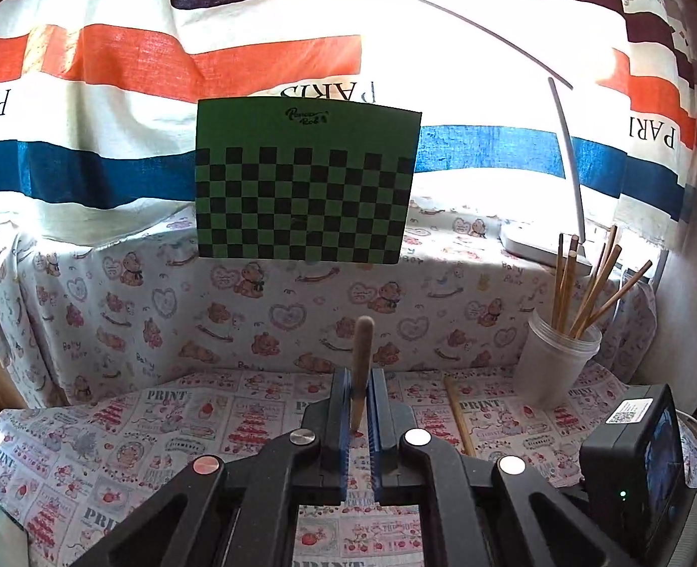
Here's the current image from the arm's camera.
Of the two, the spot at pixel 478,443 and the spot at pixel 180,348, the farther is the spot at pixel 180,348.
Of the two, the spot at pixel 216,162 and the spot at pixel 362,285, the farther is the spot at pixel 362,285.
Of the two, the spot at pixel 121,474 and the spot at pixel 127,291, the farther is the spot at pixel 127,291.
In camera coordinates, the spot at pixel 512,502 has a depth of 1.7 inches.
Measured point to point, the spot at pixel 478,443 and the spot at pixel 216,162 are 13.5 inches apart.
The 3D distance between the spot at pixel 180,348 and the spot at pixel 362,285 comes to 8.1 inches.
